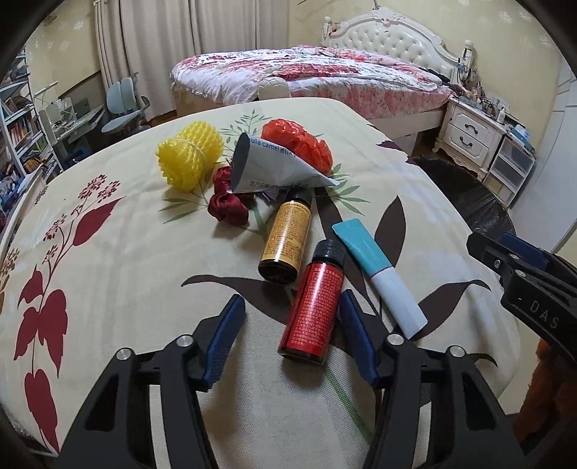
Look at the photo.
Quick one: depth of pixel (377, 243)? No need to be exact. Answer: Roughly 157 mm.
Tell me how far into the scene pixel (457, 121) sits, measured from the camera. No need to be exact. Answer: I'd say 1184 mm.
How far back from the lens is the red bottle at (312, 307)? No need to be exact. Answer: About 106 mm from the camera.
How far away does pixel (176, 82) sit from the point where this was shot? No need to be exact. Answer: About 1222 mm.
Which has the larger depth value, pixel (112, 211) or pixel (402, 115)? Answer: Pixel (402, 115) is deeper.
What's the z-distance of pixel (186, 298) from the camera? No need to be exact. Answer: Roughly 128 mm from the viewpoint.
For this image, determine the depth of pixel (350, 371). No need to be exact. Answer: Around 103 mm.
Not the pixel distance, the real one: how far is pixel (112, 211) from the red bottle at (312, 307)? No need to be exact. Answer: Approximately 227 mm.
